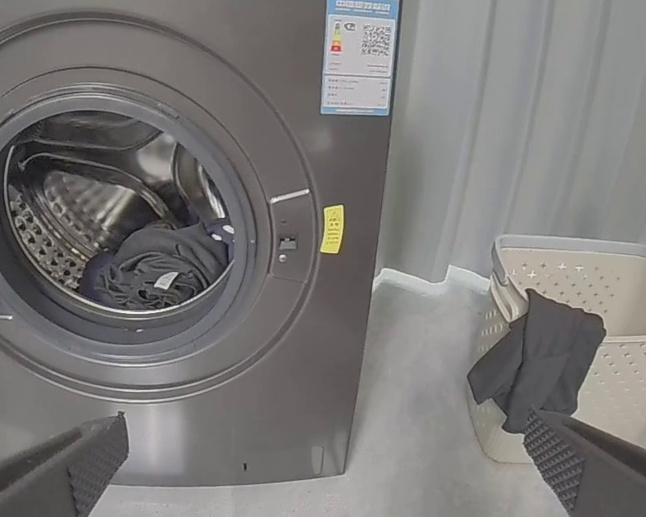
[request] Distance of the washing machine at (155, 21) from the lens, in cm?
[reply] Roughly 31.4 cm.
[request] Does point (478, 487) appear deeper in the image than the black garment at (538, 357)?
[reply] Yes.
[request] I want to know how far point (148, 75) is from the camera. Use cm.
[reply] Maybe 34.7 cm.
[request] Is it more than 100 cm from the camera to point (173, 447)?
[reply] No.
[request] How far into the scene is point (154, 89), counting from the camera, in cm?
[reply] Point (154, 89) sits about 35.4 cm away.
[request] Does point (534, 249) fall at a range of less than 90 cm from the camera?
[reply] Yes.
